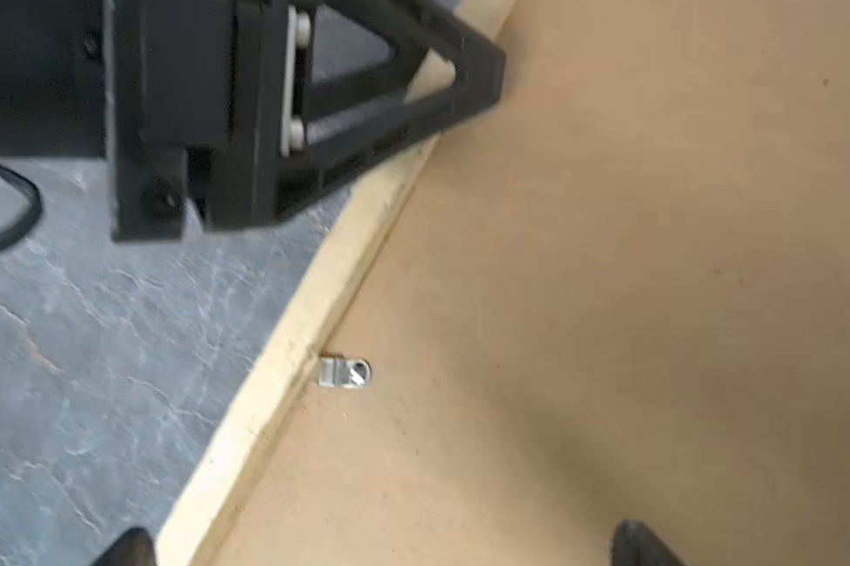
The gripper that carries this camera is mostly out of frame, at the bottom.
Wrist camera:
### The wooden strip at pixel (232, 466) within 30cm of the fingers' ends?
yes

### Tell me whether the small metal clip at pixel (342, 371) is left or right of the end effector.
left

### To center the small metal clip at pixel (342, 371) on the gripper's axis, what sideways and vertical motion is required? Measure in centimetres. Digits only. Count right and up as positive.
-1.0, -3.4

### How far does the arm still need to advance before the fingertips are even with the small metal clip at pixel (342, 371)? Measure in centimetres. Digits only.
8.5

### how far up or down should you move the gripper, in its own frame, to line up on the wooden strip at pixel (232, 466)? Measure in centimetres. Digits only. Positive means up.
-6.3

